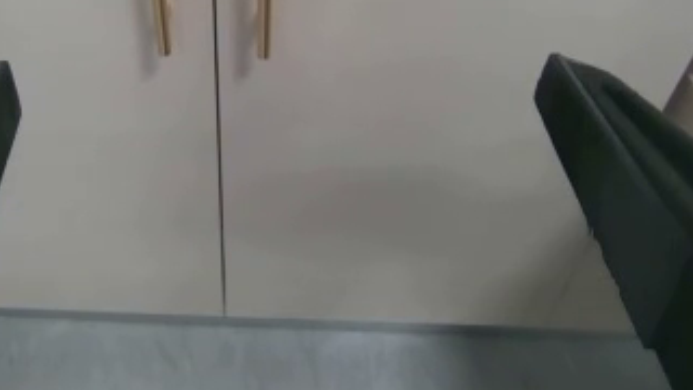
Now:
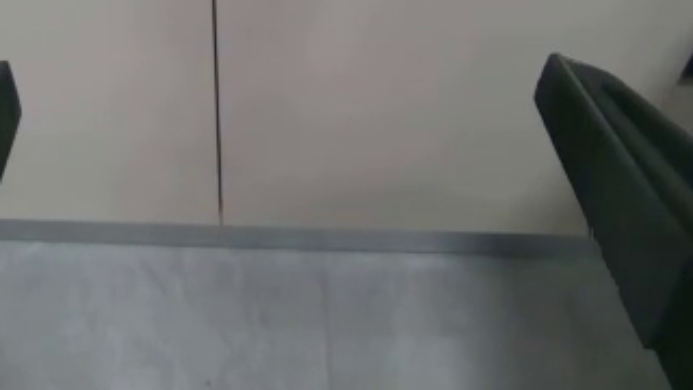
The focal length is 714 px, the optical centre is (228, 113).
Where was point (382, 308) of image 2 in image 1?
[363, 384]
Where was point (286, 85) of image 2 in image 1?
[280, 218]
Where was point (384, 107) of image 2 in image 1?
[361, 233]
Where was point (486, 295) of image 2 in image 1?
[454, 372]
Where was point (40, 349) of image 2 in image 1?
out of view
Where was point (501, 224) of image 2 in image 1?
[465, 317]
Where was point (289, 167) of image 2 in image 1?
[282, 275]
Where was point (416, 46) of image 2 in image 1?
[387, 192]
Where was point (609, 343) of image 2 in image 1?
out of view
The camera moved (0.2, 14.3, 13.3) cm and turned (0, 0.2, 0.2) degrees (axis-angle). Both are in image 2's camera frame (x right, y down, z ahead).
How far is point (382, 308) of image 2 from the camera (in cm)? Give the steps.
Match in image 1: (363, 384)
Lens distortion: small
Without the rotation = (363, 384) rotated by (0, -0.2, -0.2) degrees = (361, 383)
Disparity in y = 383 − 308 = 75 px
Pixels from centre = 383 − 113 = 270 px
Depth = (focal length × move down − pixels from centre × move ahead) / disparity = (714 × 14.3 − 270 × 13.3) / 75 = (10210.2 − 3591) / 75 = 6619.2 / 75 = 88.3 cm
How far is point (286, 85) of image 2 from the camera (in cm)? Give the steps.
Match in image 1: (280, 218)
Lens distortion: small
Without the rotation = (280, 218) rotated by (0, -0.2, -0.2) degrees = (278, 218)
Disparity in y = 218 − 85 = 133 px
Pixels from centre = 218 − 113 = 105 px
Depth = (focal length × move down − pixels from centre × move ahead) / disparity = (714 × 14.3 − 105 × 13.3) / 133 = (10210.2 − 1396.5) / 133 = 8813.7 / 133 = 66.3 cm
